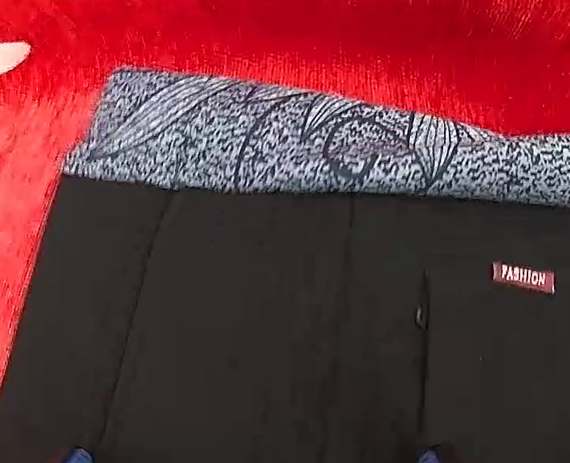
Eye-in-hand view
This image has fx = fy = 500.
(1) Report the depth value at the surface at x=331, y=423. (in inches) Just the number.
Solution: 4.3
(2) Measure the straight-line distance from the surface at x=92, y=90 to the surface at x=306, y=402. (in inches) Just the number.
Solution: 6.3
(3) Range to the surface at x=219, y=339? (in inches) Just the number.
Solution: 4.8
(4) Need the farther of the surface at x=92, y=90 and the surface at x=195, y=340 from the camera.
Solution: surface at x=92, y=90
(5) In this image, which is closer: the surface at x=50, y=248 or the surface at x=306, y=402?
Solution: surface at x=306, y=402
